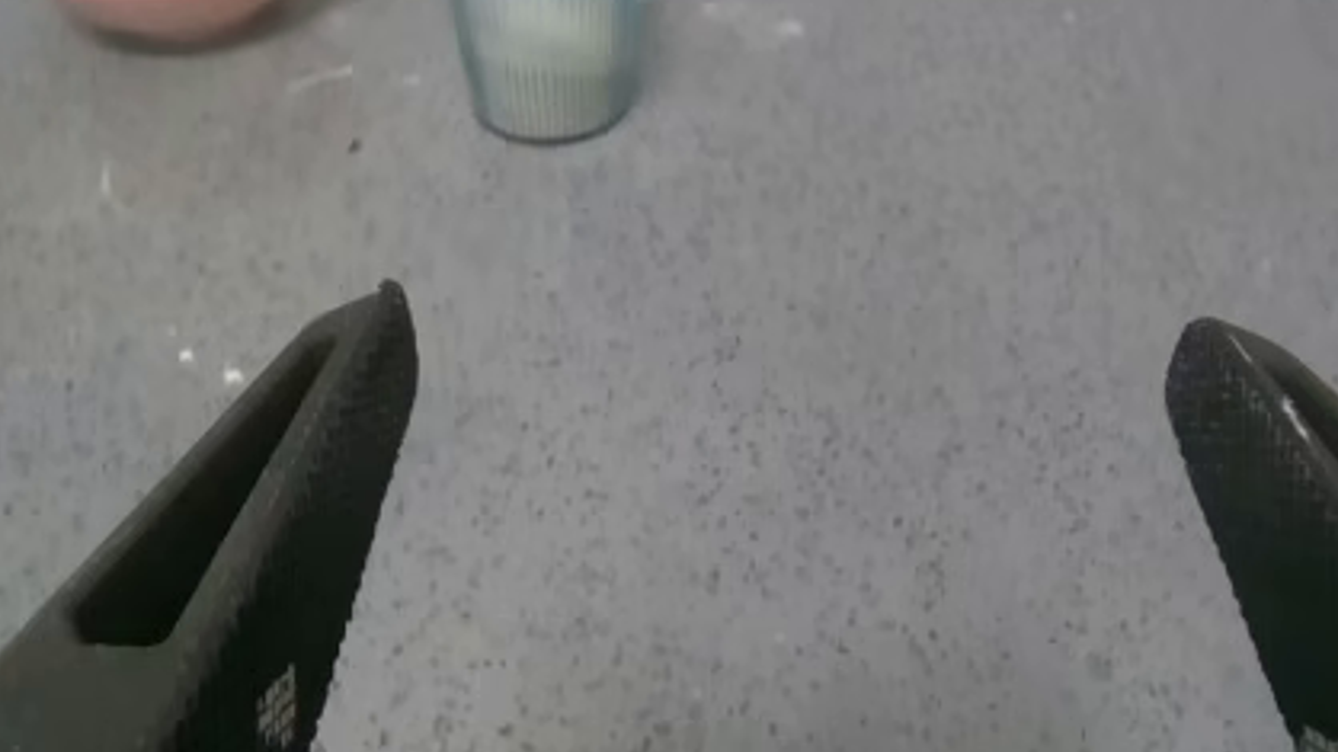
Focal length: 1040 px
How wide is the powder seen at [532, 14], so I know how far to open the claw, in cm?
6.4

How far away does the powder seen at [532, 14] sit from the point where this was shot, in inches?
15.9

